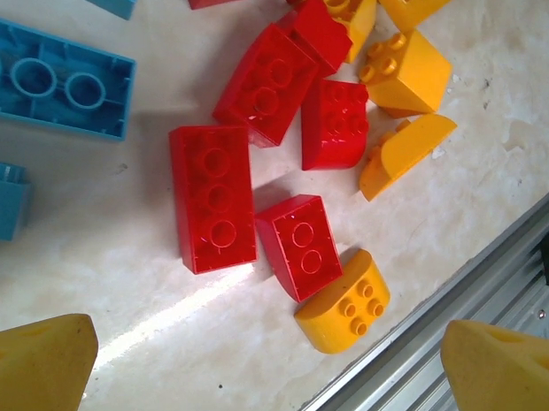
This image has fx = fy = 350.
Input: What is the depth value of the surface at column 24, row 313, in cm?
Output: I'd estimate 14.1cm.
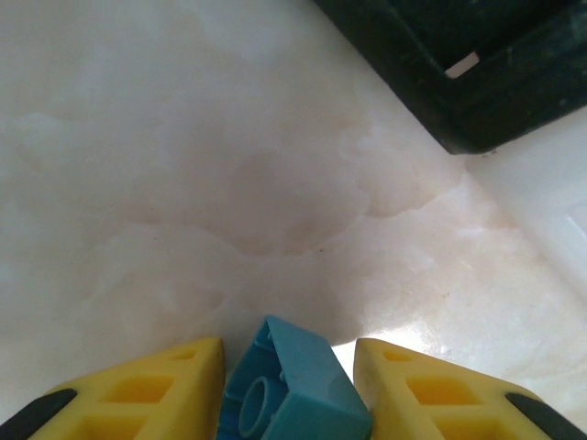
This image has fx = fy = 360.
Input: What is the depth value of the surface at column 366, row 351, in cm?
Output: I'd estimate 8.3cm.
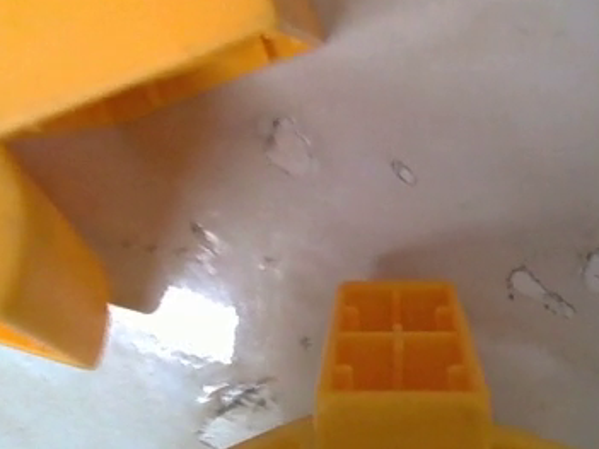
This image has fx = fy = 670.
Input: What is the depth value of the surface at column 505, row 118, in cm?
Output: I'd estimate 8.7cm.
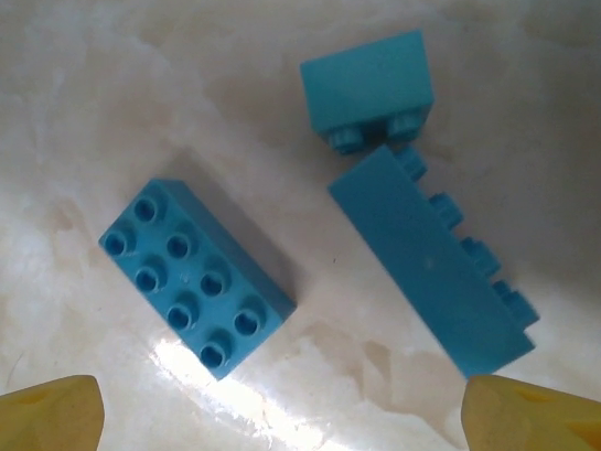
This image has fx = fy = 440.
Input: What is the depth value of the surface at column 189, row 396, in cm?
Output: I'd estimate 16.3cm.
